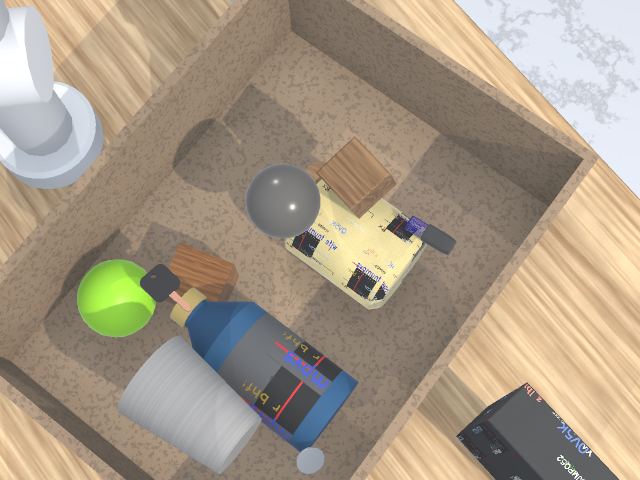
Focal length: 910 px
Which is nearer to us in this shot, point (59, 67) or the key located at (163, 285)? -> The key located at (163, 285).
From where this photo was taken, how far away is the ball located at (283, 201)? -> 26.1 inches.
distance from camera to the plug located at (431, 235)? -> 27.5 inches.
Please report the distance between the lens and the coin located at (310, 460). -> 26.5 inches.
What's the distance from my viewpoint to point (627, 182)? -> 57.3 inches.
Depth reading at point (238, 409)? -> 25.3 inches.
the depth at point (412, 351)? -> 30.0 inches.
